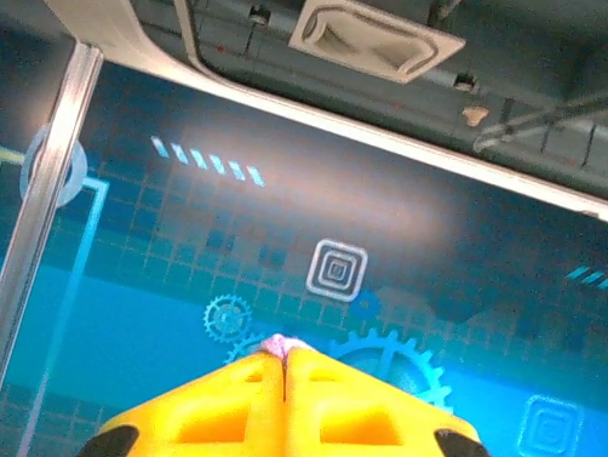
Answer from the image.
[request] Estimate the distance between the camera and the spot at (385, 278). Answer in centimeters. Round it.
[reply] ~81 centimeters.
[request] Can you measure the spot at (385, 278) to the spot at (344, 245), in centimeters? Round it.
[reply] ~9 centimeters.
[request] Can you estimate how far the spot at (29, 326) is from the spot at (78, 251), in centimeters? Round it.
[reply] ~14 centimeters.
[request] Tell me if the spot at (114, 190) is beyond 50 centimeters from the camera. Write 1 for yes and 0 for no.
[reply] 1
[request] The spot at (256, 200) is how far from the spot at (445, 260), in centimeters? Round it.
[reply] ~34 centimeters.
